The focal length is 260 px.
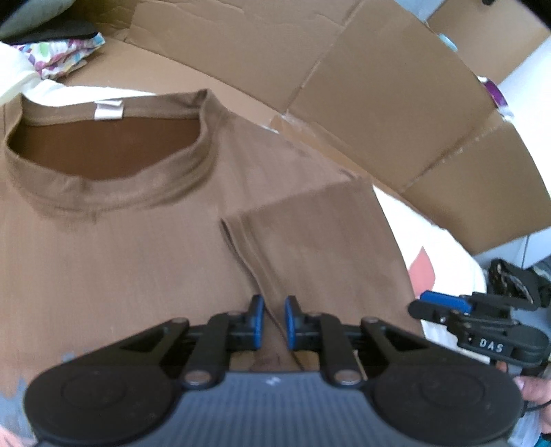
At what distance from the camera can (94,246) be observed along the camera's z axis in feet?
0.399

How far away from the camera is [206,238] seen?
6.31 inches

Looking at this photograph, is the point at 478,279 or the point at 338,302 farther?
the point at 478,279

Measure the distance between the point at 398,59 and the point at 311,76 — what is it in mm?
114

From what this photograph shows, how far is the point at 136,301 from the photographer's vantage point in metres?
0.123

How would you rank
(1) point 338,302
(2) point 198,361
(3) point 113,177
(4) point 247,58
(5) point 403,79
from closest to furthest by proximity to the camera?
(2) point 198,361, (3) point 113,177, (1) point 338,302, (5) point 403,79, (4) point 247,58

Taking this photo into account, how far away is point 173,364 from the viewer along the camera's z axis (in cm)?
6.7

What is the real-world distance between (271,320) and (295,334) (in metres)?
0.063

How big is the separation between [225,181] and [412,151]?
0.263 meters

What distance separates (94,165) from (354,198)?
0.238 m

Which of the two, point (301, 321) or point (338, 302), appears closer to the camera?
point (301, 321)

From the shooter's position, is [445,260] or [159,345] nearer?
[159,345]

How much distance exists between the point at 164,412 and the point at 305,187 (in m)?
0.207

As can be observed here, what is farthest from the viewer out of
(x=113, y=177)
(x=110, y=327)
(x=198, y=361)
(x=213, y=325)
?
(x=113, y=177)

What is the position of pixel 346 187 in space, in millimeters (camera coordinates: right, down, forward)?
(78, -50, 253)

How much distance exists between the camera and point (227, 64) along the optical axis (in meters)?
0.281

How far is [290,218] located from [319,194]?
0.047 m

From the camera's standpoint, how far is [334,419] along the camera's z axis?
0.041 meters

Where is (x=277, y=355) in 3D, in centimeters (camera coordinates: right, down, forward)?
(0.4, 7.5, 14.3)

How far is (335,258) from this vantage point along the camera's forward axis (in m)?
0.203

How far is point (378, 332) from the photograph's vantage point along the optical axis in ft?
0.263

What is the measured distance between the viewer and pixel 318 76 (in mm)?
266

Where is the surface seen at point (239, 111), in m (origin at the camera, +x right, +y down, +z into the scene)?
(-0.040, -0.153, 0.285)
